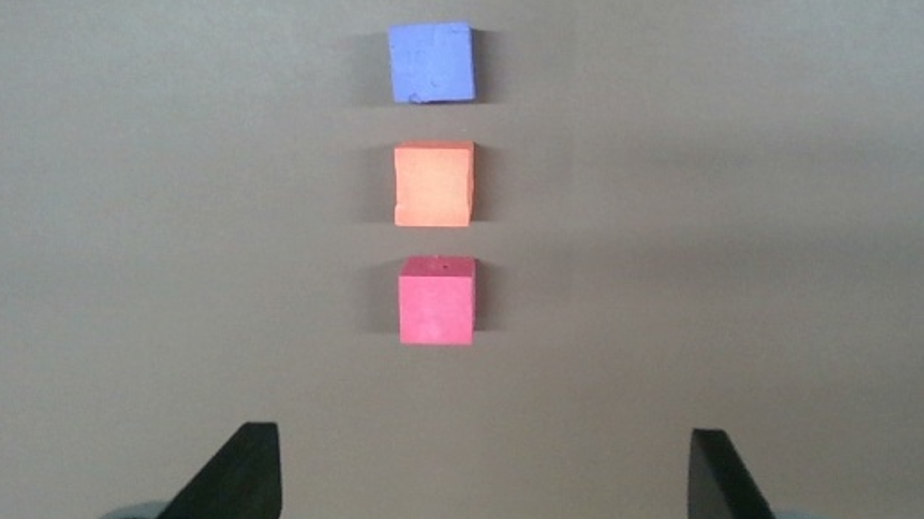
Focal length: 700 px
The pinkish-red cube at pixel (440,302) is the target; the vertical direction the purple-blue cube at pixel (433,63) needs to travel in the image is down.
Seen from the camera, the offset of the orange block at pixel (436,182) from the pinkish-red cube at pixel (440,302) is 1 mm left, 98 mm up and 13 mm back.
